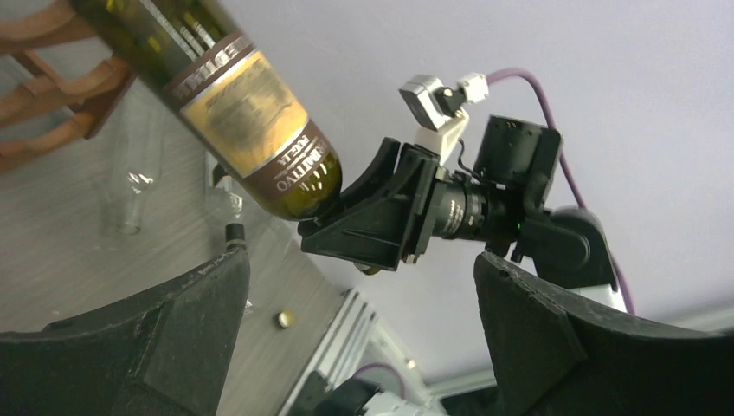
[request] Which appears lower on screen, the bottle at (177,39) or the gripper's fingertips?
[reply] the gripper's fingertips
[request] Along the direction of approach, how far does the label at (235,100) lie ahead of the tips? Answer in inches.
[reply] 4.7 inches
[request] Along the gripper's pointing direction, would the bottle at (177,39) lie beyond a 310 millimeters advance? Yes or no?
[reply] no
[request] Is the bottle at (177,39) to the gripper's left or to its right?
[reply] left
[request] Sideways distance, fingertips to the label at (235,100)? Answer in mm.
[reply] left 79 millimeters
